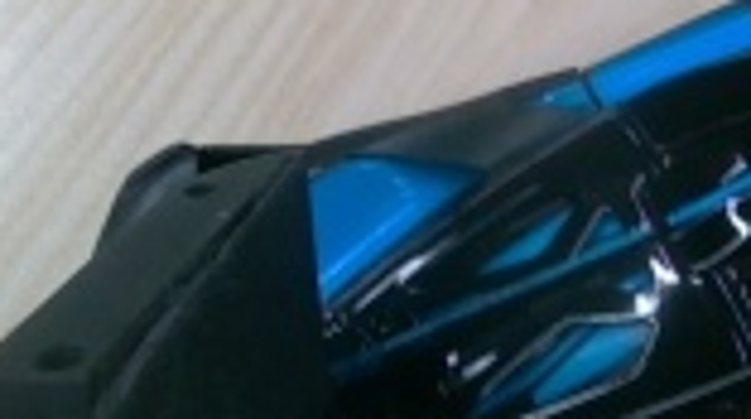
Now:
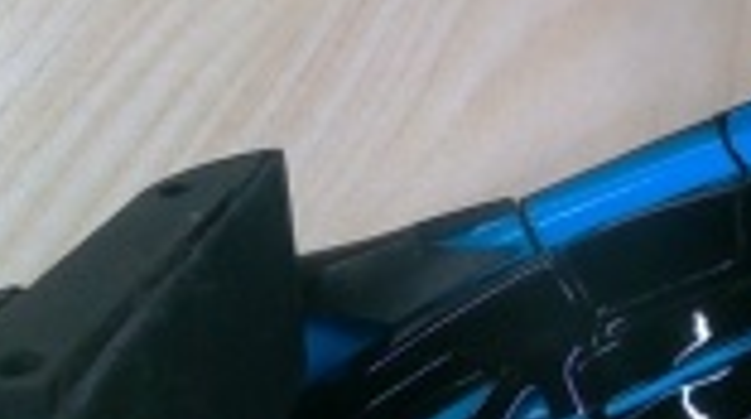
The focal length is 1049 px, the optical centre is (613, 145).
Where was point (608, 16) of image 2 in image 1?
out of view
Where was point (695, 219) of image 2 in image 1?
[735, 75]
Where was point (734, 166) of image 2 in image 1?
out of view
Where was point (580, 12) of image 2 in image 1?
out of view
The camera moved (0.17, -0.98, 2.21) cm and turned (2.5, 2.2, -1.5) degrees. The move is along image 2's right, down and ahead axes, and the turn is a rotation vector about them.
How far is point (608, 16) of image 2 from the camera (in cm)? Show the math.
Same point in image 1: out of view, so can't triangulate
Estimated depth ≈ 16.0 cm
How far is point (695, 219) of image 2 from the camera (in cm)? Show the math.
Same point in image 1: (735, 75)
Lens distortion: small
Without the rotation = (735, 75) rotated by (-2.5, -2.2, 1.5) degrees = (695, 124)
Parallax in y = 124 − 219 = -95 px
Pixels from centre = 124 − 145 = -21 px
Depth = (focal length × move down − pixels from centre × move ahead) / parallax = (1049 × (-0.98) − (-21) × 2.21) / (-95) = (-1028.02 − (-46.41)) / (-95) = -981.61 / (-95) = 10.3 cm
